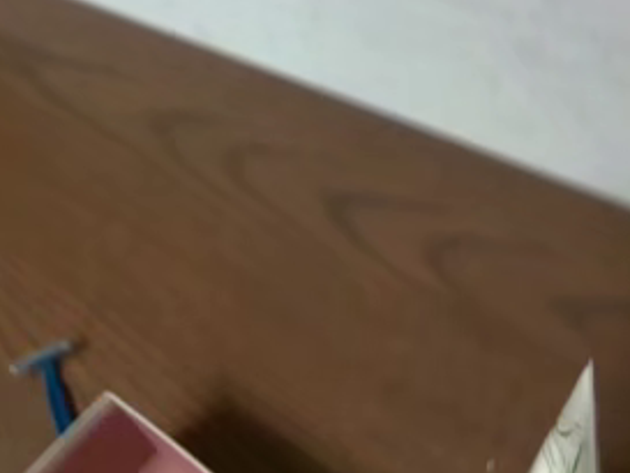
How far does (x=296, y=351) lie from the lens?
0.526 m

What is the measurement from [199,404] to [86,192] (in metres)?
0.237

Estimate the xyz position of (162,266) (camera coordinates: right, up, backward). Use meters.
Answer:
(-0.120, -0.024, -0.589)

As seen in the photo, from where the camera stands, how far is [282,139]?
2.128ft

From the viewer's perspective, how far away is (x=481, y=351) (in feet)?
1.656

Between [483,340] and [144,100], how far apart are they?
0.392m

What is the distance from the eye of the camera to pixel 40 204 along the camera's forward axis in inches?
25.55

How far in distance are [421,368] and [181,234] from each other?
0.225 m

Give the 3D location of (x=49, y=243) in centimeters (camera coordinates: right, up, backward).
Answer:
(-22.1, -0.6, -62.2)

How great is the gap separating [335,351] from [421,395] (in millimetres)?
67

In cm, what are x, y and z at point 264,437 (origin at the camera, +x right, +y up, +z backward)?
(-3.4, -13.3, -49.2)

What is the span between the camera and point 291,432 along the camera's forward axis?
492 millimetres

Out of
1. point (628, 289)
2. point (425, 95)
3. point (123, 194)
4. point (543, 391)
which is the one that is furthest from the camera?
point (123, 194)

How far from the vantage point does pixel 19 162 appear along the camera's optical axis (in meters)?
0.684

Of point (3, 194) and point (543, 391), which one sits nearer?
point (543, 391)

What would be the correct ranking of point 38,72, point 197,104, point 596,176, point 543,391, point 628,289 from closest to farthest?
point 543,391 < point 628,289 < point 596,176 < point 197,104 < point 38,72

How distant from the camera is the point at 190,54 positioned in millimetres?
734

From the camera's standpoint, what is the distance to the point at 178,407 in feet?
1.688

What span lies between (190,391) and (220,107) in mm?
278

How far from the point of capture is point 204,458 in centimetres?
49.0

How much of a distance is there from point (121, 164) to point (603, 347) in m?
0.422

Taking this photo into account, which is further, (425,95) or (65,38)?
(65,38)

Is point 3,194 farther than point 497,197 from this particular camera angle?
Yes
